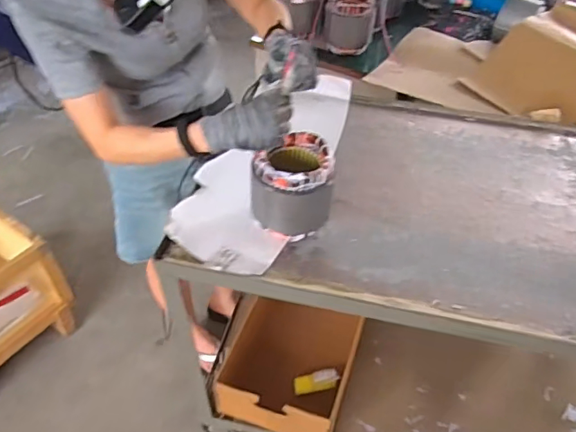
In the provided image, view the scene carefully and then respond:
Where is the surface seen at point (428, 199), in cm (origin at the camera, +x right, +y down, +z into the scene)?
(31.0, -3.7, 107.7)

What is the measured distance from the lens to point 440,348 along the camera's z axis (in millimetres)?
1492

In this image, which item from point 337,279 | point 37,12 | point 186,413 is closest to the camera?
point 37,12

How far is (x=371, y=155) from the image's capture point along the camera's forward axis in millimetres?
1160

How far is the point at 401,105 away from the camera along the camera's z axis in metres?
1.349

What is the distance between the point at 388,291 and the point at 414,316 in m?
0.062

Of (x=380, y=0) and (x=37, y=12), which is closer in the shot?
(x=37, y=12)

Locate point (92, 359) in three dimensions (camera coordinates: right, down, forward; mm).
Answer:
(-646, 475, 1672)

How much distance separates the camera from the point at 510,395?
1.434 m

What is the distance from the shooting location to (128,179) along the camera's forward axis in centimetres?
110.3

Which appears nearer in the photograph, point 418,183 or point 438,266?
point 438,266

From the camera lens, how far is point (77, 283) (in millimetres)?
2358

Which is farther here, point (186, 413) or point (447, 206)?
point (186, 413)

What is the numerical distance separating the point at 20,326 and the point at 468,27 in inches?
73.13

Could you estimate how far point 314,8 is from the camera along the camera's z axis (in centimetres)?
174.0

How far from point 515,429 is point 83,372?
4.363 feet

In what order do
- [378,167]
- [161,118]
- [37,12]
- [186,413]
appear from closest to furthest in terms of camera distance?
[37,12], [161,118], [378,167], [186,413]

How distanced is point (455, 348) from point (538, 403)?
267 millimetres

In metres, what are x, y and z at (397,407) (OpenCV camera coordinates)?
(0.325, 0.561, 1.464)

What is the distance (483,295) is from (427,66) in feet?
3.173

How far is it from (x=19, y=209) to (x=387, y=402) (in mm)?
2056

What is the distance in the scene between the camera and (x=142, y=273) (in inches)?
71.67

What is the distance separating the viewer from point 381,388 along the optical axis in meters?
1.492
